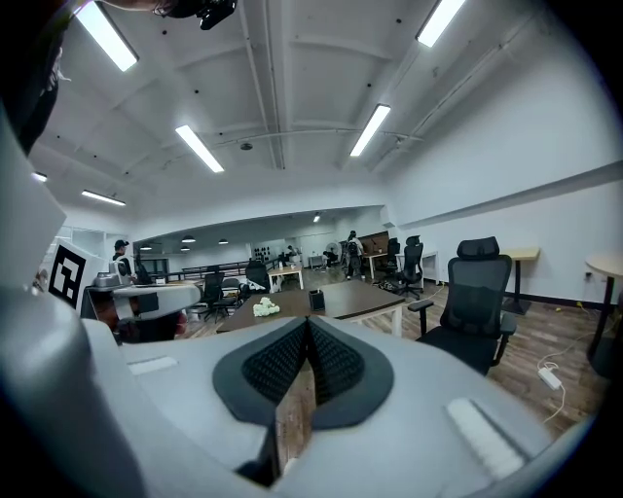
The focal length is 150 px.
In this image, the depth of the point at column 324, row 124 is roughly 244 centimetres.
Along the camera's viewing axis, the point at column 340, row 166 is 390 centimetres out.
The z-distance from the camera to the point at column 431, row 157 is 224 centimetres.
The camera is separated from the point at column 312, row 106 by 203 centimetres.
